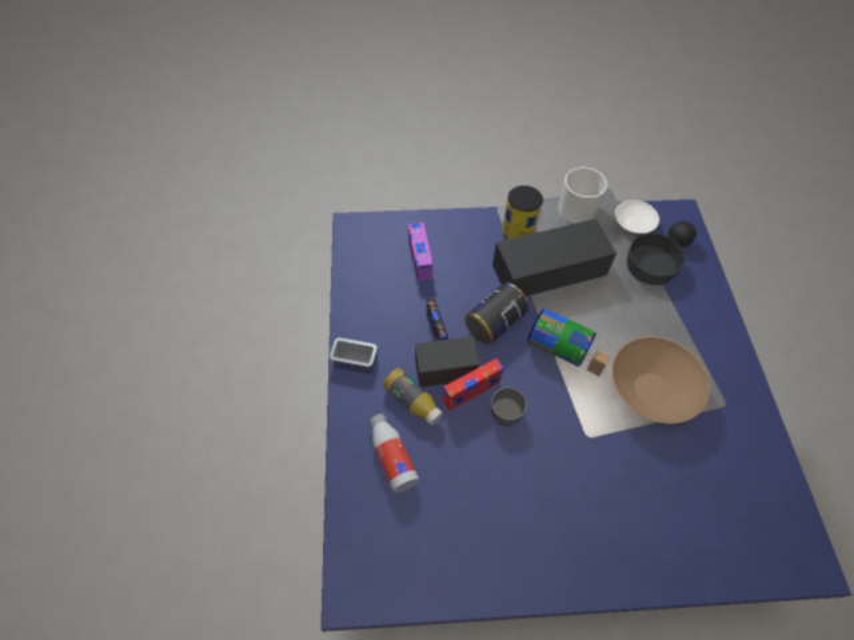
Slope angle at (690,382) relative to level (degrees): 41
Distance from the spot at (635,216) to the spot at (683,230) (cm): 11.9
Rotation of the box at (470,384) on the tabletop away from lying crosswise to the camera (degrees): 31
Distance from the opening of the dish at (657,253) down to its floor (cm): 3.5
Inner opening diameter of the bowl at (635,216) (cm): 9.1
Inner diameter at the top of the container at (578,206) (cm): 8.5
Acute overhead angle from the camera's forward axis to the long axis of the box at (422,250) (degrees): 11
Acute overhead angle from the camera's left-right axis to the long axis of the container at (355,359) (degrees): 12
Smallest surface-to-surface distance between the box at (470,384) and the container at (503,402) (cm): 2.4
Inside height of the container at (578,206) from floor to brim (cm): 8.3
